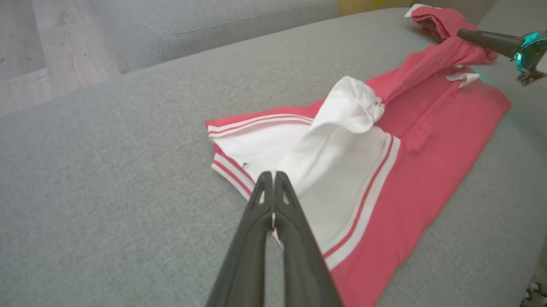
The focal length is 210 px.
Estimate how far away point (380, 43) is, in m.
0.351
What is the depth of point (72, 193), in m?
0.169
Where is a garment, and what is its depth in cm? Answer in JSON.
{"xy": [374, 149], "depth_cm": 20.5}
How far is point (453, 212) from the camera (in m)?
0.206
